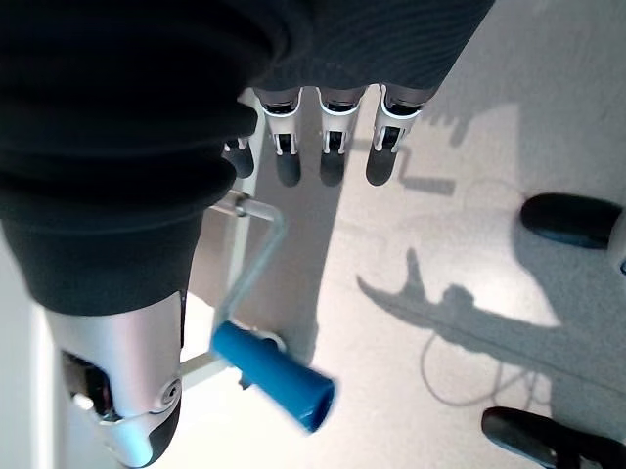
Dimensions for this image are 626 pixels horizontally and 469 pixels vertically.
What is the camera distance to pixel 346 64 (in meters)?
0.087

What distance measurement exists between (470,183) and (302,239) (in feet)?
1.027

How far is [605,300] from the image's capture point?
0.448m

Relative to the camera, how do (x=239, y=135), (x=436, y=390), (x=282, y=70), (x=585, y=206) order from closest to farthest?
(x=239, y=135)
(x=282, y=70)
(x=585, y=206)
(x=436, y=390)

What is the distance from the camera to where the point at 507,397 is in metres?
0.521

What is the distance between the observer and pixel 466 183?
50.6cm

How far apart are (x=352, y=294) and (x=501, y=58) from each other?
1.466 feet

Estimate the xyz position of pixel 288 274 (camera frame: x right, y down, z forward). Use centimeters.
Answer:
(-2.1, 5.3, 66.4)

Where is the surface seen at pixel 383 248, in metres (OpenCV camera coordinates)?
(0.159, -0.001, 0.572)

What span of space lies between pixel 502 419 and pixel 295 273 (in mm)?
442

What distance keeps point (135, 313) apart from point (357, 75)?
0.089m

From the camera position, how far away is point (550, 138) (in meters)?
0.456

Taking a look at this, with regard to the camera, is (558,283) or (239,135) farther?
(558,283)

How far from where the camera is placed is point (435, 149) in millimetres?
512

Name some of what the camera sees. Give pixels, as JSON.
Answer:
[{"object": "crank", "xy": [262, 260]}]

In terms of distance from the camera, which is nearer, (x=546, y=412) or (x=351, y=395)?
(x=546, y=412)

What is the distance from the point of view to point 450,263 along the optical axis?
53.4cm

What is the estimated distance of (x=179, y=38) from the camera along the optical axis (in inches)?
1.89
